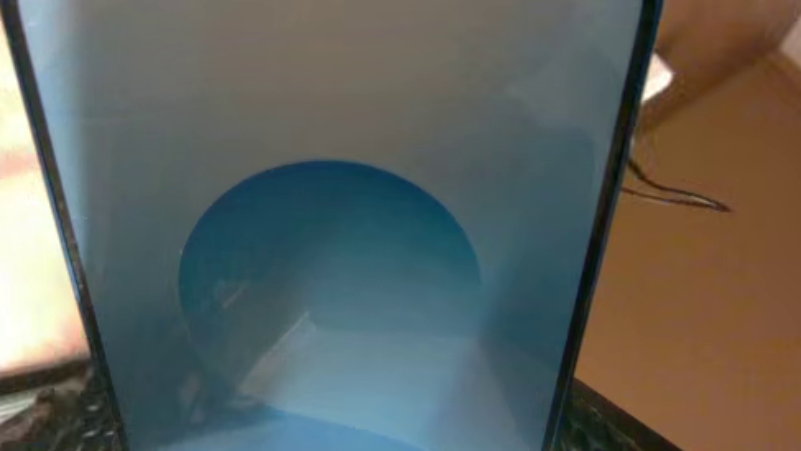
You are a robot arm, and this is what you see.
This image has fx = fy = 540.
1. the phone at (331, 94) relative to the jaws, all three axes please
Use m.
left by 0.001 m / up by 0.056 m / back by 0.005 m
